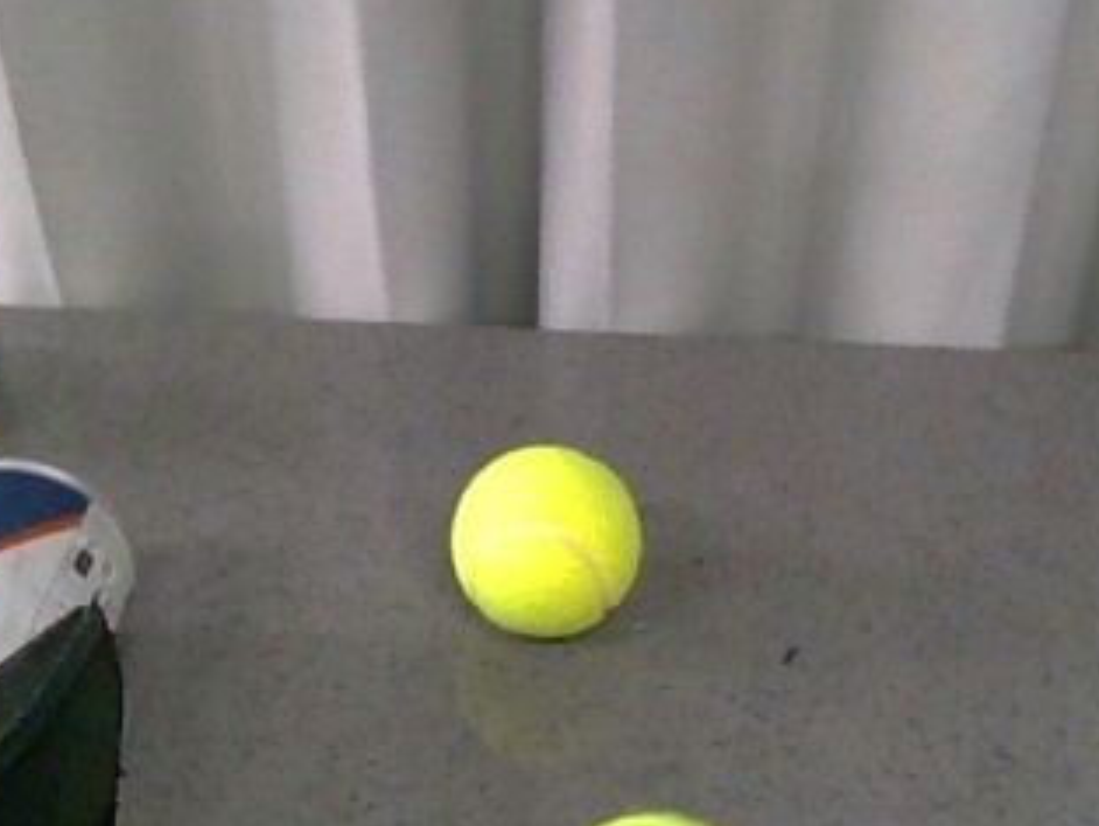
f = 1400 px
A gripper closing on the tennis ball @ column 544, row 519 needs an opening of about 6.6 centimetres.
